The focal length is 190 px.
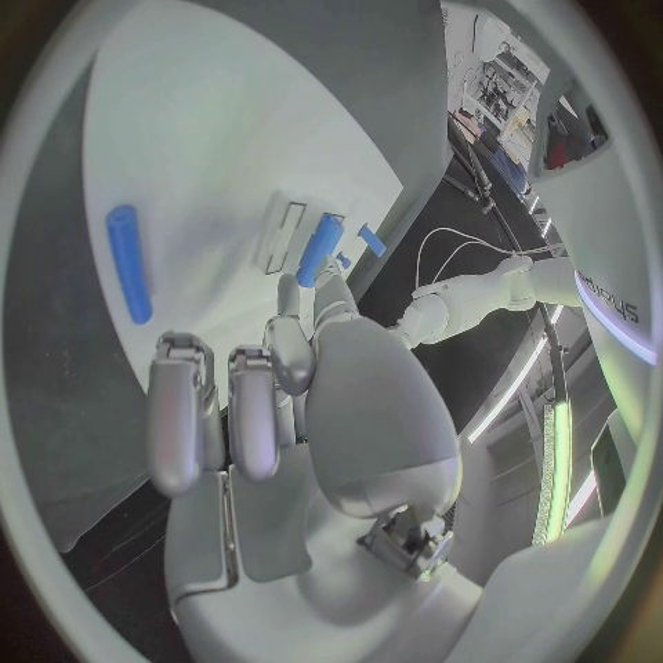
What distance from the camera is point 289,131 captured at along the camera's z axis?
0.287 feet

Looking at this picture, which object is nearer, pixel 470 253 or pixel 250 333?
pixel 250 333

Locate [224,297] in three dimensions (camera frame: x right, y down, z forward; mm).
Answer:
(-85, -23, 143)

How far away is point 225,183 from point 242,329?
0.463 feet

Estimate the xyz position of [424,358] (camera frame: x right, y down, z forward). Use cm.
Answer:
(55.8, 12.3, 96.5)

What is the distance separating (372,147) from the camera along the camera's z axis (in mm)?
154

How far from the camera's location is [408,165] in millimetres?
247

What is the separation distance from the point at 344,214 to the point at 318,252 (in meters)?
0.070

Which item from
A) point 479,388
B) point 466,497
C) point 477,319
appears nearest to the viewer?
point 477,319

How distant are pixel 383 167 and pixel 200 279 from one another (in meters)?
0.229

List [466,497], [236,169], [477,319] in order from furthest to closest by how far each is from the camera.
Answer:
[466,497]
[477,319]
[236,169]

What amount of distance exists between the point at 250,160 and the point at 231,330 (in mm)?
139

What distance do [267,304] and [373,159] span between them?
0.181m

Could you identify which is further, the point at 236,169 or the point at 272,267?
the point at 272,267

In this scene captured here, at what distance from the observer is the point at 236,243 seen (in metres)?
0.117

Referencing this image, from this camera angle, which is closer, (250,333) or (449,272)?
(250,333)

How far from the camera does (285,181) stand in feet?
0.371

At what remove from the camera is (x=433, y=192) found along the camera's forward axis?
559mm

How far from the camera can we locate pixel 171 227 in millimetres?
71

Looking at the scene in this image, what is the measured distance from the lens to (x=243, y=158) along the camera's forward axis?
0.261 ft

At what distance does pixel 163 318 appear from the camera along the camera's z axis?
0.099 metres

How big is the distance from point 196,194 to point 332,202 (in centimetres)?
13.0

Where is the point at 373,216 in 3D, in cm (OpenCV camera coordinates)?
(7.7, -14.9, 27.5)
